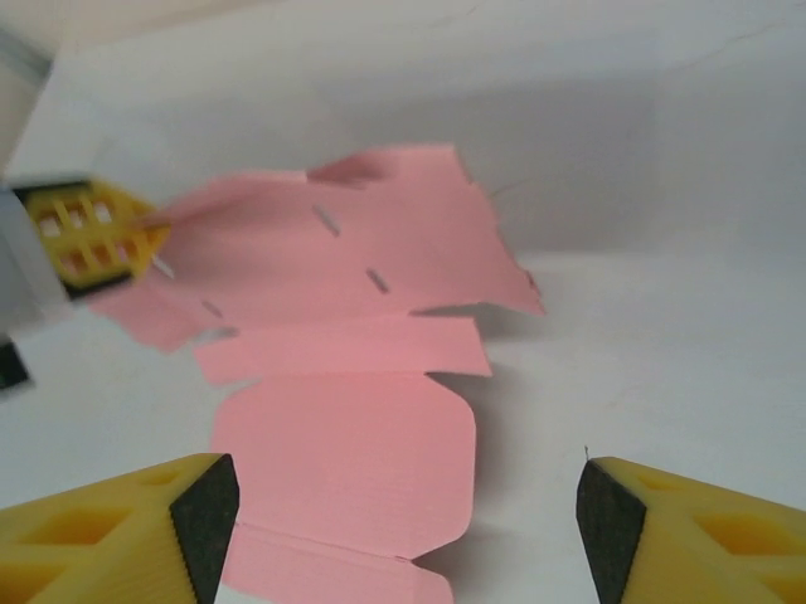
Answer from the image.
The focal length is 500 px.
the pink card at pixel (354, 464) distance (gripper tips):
0.237 m
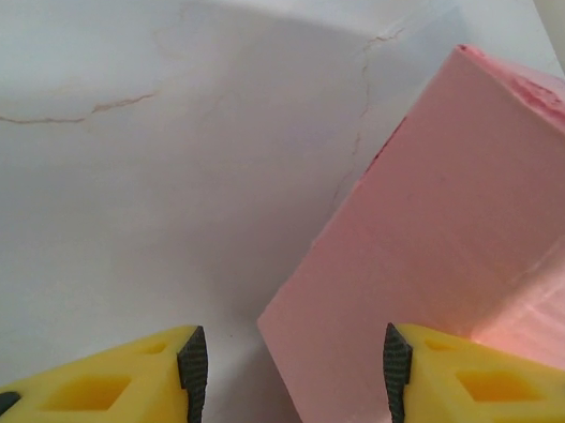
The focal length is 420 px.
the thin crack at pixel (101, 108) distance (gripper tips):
0.114 m
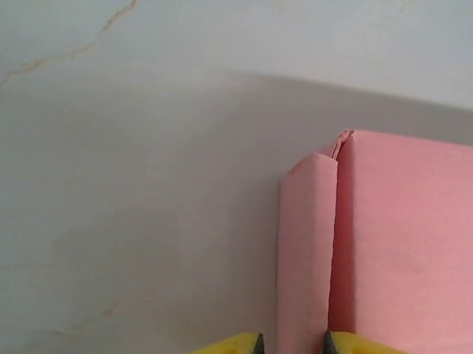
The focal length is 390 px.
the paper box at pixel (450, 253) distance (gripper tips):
0.053 m
